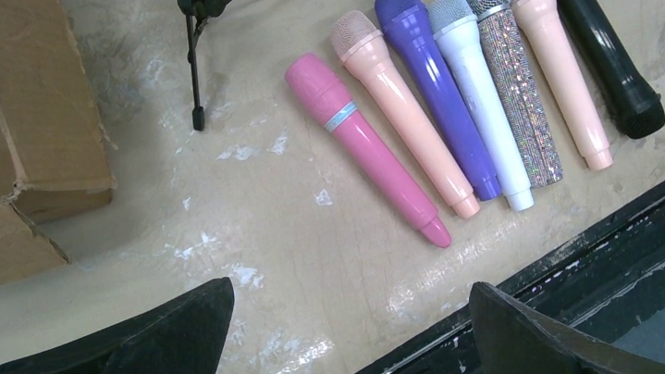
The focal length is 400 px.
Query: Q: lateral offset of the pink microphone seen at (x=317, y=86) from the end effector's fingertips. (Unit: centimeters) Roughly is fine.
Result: Close to 4 centimeters left.
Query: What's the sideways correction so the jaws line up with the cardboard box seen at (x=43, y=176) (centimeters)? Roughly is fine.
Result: 20 centimeters left, more or less.
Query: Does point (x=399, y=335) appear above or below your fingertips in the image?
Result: Point (x=399, y=335) appears below the fingertips in the image.
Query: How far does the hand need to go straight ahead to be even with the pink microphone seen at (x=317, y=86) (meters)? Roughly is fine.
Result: About 0.26 meters.
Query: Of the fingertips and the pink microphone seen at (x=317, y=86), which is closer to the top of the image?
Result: The pink microphone seen at (x=317, y=86) is nearer the top of the image than the fingertips.
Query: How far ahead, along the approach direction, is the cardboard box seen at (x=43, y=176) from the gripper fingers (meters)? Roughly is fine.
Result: It's 0.11 meters.
